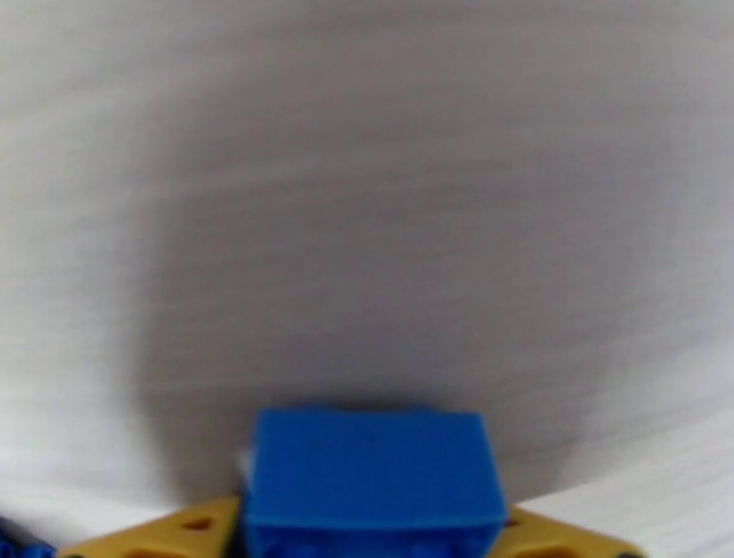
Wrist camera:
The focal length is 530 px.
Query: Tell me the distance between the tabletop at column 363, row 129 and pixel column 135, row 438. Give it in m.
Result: about 0.062 meters
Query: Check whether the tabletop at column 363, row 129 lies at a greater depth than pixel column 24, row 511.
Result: no
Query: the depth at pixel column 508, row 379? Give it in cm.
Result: about 7.4 centimeters
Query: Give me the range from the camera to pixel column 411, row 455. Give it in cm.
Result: about 6.6 centimeters
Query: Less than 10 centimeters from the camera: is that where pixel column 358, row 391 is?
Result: yes
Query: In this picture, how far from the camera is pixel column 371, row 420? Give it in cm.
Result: about 7.1 centimeters
